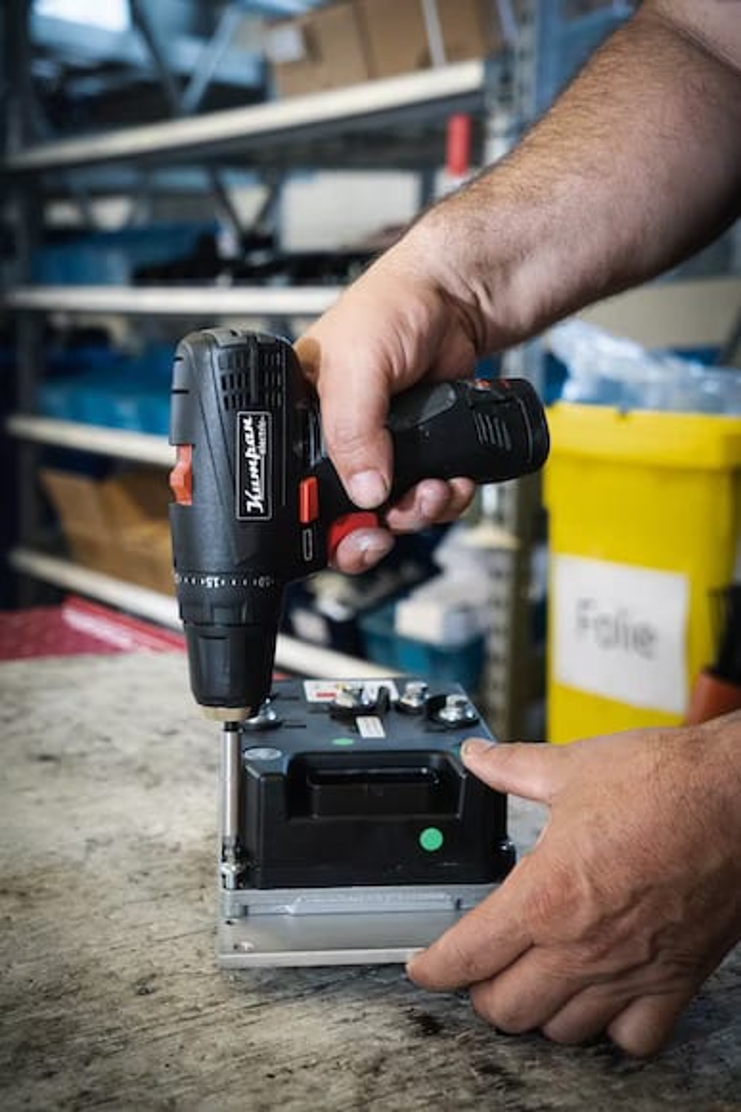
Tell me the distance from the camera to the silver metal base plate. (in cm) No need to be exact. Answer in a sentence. From the lens, the silver metal base plate is about 76 cm away.
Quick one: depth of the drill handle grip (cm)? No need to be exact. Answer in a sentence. The photo places the drill handle grip at a depth of 87 cm.
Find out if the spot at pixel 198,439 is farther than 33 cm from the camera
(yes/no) yes
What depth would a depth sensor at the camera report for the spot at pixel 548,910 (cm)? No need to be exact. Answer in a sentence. The spot at pixel 548,910 lies at roughly 69 cm from the camera.
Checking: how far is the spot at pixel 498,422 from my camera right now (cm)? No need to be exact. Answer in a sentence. From where the picture was taken, the spot at pixel 498,422 is about 88 cm away.
